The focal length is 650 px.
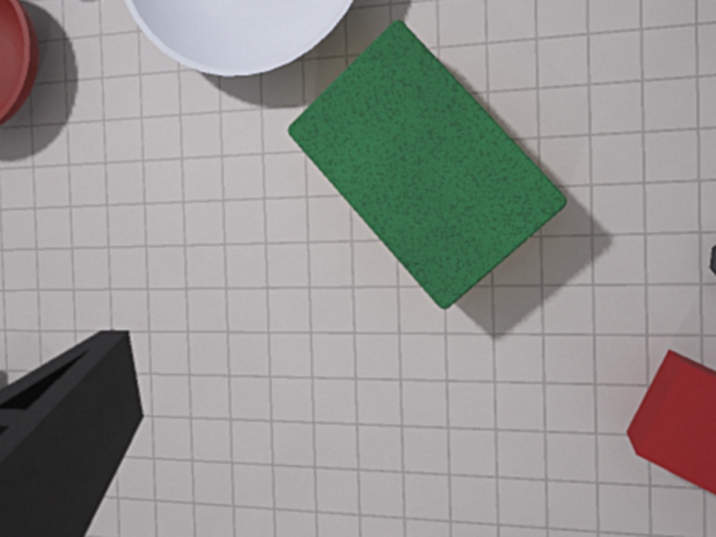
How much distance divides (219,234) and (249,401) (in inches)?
3.30

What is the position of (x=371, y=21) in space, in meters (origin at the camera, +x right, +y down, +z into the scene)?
(0.006, -0.115, 0.298)

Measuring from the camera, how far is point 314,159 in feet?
0.899

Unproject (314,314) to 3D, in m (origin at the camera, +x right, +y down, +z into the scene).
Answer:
(-0.021, 0.022, 0.313)

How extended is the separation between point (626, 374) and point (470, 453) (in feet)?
0.257

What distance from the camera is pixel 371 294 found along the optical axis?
0.305m

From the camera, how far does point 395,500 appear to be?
308 millimetres

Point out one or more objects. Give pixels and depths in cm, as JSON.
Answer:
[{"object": "sponge", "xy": [425, 165], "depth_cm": 26.1}]

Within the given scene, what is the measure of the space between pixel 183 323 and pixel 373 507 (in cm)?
13.0

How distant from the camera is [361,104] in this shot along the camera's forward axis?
26.7cm

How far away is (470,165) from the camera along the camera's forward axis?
25.6cm

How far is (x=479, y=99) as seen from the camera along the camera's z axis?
11.27 inches

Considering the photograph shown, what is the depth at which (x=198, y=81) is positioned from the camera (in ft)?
1.060

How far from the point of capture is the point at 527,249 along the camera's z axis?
0.933 ft
